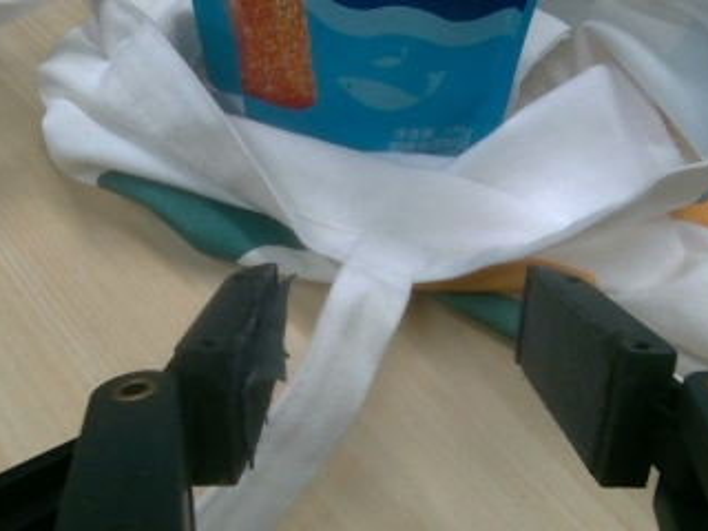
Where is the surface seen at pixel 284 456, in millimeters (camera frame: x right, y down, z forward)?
(-19, 51, 128)

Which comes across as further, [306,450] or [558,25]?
[558,25]

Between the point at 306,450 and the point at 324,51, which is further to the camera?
the point at 324,51

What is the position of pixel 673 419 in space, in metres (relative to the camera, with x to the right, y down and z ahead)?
(0.044, 0.021, 0.066)

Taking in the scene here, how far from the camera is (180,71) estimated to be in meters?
0.176

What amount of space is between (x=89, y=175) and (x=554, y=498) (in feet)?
0.686

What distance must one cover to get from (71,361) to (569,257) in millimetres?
183

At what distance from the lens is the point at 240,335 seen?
73mm

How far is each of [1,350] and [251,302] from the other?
0.145 meters

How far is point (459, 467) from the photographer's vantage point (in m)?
0.158

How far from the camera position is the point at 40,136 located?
0.240 meters

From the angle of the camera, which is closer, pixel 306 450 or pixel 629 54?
pixel 306 450

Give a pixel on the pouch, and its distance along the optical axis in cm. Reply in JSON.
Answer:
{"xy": [408, 67], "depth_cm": 18.1}

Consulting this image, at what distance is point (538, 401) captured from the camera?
6.79 inches

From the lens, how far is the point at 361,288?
148 millimetres

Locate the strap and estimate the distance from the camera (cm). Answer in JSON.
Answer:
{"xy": [352, 332], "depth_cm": 14.0}

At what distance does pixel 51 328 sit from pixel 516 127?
0.643 ft

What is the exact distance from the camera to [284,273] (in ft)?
0.618

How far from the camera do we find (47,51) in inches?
11.12
